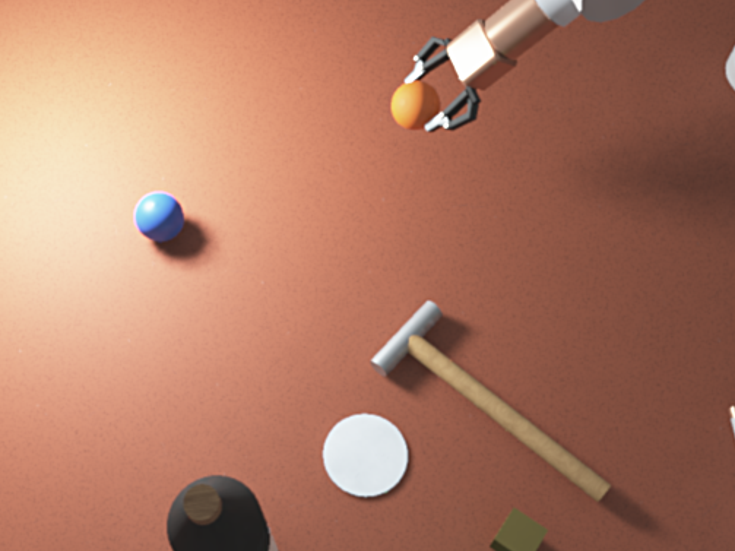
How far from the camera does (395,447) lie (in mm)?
1058

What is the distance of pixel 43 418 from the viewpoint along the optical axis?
1071 millimetres

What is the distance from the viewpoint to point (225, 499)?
0.751 metres

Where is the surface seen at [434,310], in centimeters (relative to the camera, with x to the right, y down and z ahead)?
(8.4, 4.4, 112.1)

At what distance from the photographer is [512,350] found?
112.5 centimetres

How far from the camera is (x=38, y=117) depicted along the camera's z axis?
1291mm

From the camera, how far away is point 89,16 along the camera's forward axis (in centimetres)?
138.7

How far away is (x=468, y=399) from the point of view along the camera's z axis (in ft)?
3.555

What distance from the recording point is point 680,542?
1.018 meters

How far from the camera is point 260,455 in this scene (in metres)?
1.055
